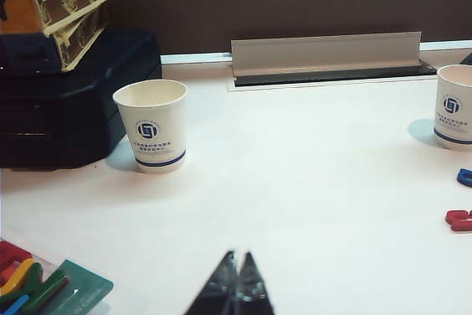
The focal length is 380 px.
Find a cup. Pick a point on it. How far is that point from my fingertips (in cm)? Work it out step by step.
Where the fingertips would meet: pixel (237, 267), depth ≈ 9.5 cm
Cup: pixel (155, 113), depth ≈ 37.4 cm
Forward = object depth − fingertip depth = 37.4 − 9.5 = 27.9 cm
Right of the fingertips ≈ -10.8 cm
Down from the fingertips ≈ -3.9 cm
Distance = √(forward² + right² + down²) = √(27.9² + (-10.8)² + (-3.9)²) = 30.2 cm
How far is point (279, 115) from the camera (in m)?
0.54
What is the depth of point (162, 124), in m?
0.38
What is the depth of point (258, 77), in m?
0.68
